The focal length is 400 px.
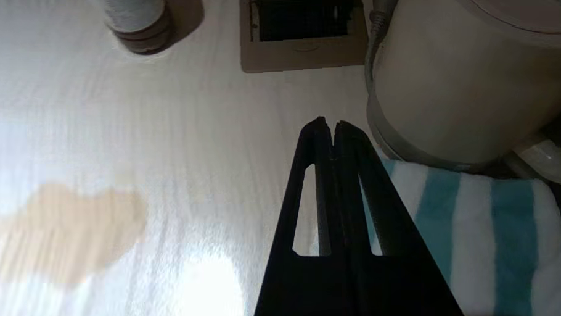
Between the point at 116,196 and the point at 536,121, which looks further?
the point at 116,196

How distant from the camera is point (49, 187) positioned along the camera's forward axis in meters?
0.406

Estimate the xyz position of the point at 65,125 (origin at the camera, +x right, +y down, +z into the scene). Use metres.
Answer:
(-0.226, -0.034, 0.429)

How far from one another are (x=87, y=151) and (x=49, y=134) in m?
0.049

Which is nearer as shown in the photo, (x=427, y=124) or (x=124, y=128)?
(x=427, y=124)

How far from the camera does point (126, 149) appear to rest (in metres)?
0.414

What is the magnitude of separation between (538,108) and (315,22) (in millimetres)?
267

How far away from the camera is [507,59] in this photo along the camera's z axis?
212 millimetres

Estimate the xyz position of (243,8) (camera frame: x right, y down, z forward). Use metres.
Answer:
(-0.042, -0.174, 0.461)

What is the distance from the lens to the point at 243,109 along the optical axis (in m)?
0.419

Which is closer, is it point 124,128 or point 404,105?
point 404,105

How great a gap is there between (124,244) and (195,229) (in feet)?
0.219

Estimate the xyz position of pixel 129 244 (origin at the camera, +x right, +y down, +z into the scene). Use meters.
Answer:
(-0.141, 0.080, 0.379)

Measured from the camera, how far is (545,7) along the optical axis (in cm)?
19.8

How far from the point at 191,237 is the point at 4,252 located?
0.176 metres

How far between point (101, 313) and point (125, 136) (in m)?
0.171

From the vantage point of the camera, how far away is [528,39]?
19.9 centimetres

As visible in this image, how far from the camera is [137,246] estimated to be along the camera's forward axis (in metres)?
0.377

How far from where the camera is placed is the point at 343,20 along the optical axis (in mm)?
442

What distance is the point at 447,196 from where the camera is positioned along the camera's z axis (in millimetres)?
319

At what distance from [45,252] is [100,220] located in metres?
0.055
